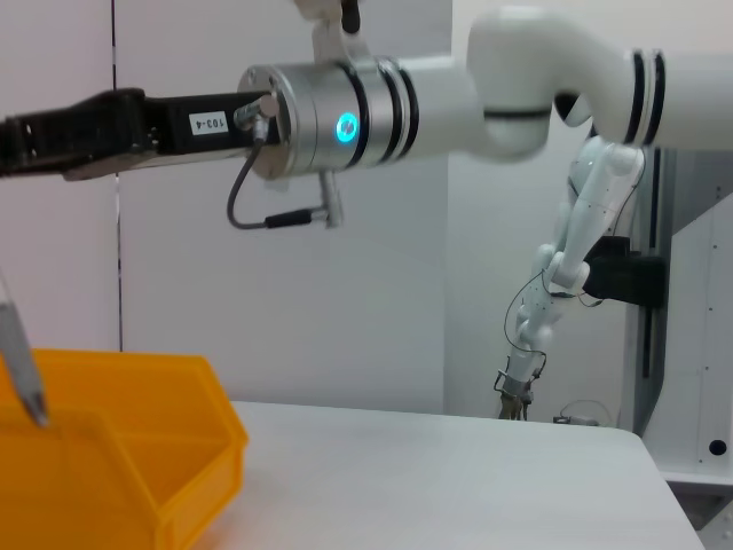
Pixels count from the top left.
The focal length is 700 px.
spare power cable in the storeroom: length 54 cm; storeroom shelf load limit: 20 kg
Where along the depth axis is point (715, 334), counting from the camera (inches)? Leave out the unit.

73.0

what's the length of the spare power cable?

The spare power cable is 54 cm long.

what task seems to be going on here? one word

Picking

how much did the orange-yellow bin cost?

Can't tell the bin's price from the photo.

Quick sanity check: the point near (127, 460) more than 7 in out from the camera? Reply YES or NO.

YES.

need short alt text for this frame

Robot arm above a white table with an orange-yellow bin

